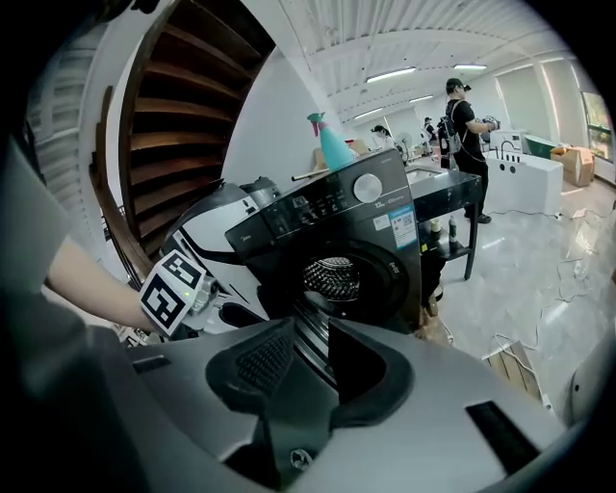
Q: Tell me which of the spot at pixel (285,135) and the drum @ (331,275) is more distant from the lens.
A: I think the spot at pixel (285,135).
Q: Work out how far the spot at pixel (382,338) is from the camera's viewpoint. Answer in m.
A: Roughly 0.072 m.
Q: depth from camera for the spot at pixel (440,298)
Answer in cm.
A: I'd estimate 65.3 cm.
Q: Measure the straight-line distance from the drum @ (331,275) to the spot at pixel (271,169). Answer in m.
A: 1.583 m
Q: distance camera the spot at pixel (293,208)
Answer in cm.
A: It's roughly 36.9 cm from the lens.
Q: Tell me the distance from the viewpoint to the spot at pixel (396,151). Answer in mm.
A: About 266 mm.
